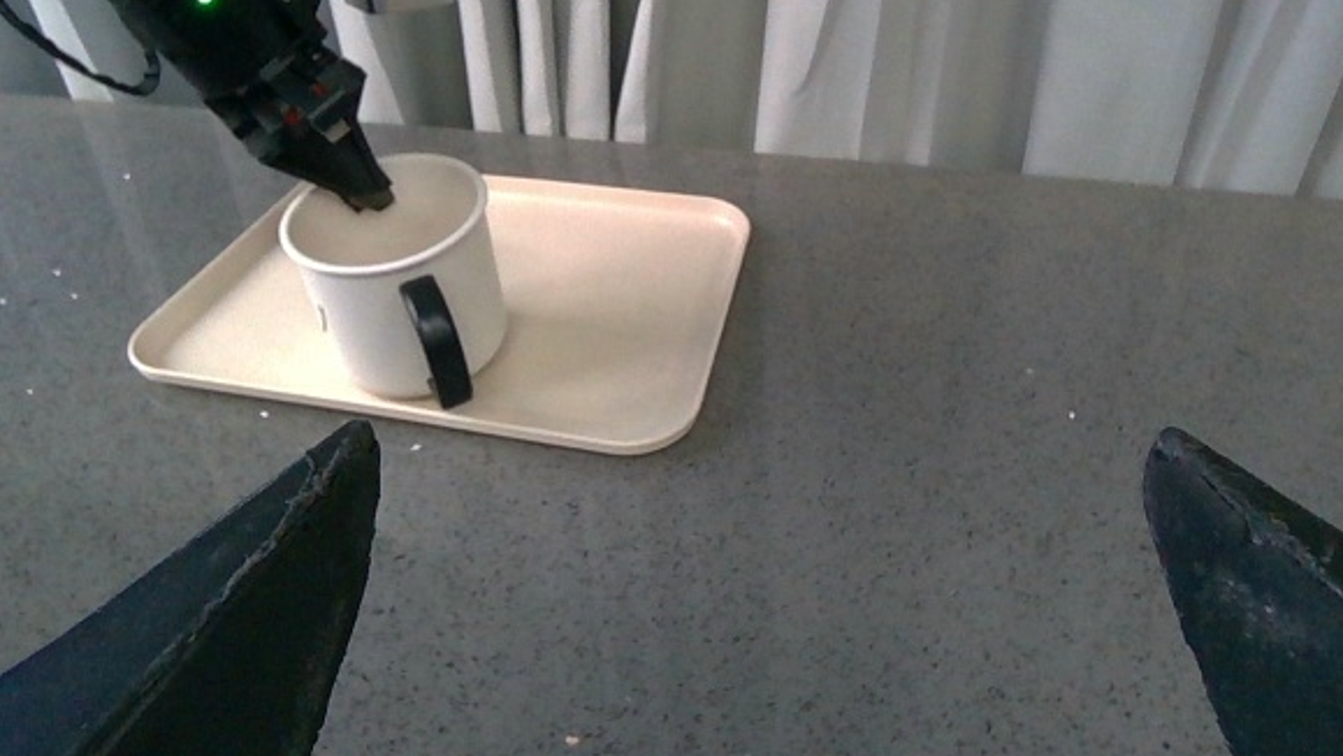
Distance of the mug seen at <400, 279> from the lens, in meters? 0.40 m
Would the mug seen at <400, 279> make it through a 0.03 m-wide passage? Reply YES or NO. NO
